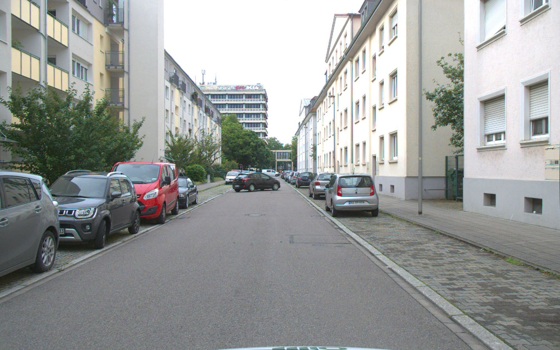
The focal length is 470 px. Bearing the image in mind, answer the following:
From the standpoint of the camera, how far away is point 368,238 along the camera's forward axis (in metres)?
11.0

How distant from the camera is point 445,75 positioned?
2255 centimetres

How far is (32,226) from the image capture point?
732 centimetres

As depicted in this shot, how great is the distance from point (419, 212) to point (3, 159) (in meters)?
19.7

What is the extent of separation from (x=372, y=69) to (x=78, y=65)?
1993 cm

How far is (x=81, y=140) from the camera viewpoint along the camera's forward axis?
21447 mm

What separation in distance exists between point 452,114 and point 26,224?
16.4 metres

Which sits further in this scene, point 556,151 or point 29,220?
point 556,151

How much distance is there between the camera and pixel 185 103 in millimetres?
70792

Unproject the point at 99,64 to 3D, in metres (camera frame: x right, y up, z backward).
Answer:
(-13.84, 7.68, -35.10)

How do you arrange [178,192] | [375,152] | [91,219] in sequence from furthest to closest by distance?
[375,152], [178,192], [91,219]

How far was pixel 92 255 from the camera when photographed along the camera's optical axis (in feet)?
30.6

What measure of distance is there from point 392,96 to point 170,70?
43339 mm

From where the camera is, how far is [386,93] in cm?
2650

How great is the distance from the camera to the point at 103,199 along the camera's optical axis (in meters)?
10.4

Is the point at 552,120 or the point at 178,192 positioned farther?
the point at 178,192

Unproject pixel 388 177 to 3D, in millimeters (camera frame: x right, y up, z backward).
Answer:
(5692, -281, -25730)

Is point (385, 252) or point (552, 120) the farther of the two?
point (552, 120)

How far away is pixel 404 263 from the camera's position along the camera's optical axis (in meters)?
8.00

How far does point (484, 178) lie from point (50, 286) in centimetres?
1249

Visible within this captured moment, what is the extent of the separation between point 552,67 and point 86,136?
19933 millimetres

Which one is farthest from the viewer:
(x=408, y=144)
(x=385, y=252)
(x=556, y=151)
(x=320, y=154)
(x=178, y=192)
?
(x=320, y=154)

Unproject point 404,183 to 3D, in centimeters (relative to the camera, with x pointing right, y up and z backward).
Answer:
(579, -52, -2262)
